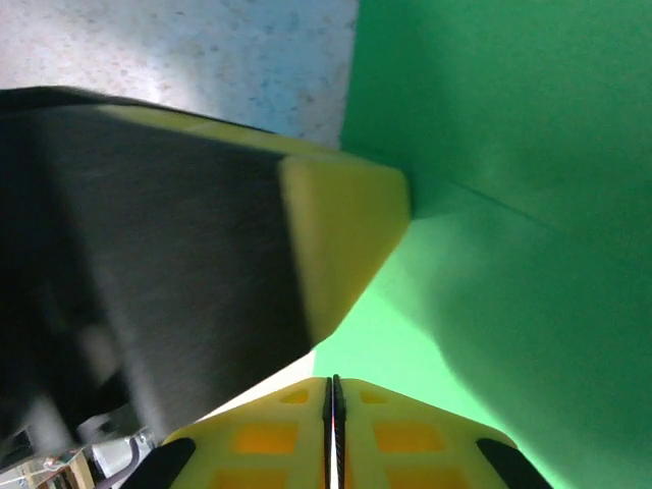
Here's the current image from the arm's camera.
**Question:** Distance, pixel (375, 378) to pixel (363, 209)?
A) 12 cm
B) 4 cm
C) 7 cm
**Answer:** C)

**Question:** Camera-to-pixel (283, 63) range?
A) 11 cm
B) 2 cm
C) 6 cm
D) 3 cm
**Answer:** A)

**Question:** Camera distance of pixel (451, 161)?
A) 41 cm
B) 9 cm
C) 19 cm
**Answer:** B)

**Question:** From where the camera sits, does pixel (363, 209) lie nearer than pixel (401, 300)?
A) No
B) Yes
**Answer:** B)

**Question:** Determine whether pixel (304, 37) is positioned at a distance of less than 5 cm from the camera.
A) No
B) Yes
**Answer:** A)

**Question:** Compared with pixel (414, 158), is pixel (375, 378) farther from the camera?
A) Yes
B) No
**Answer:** A)

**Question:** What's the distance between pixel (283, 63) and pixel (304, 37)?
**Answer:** 1 cm

